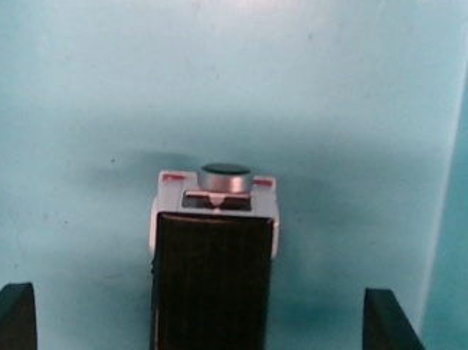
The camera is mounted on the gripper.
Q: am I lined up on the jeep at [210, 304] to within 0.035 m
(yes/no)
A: yes
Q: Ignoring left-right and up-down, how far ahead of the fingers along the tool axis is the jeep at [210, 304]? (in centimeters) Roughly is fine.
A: 3 cm in the pointing direction.
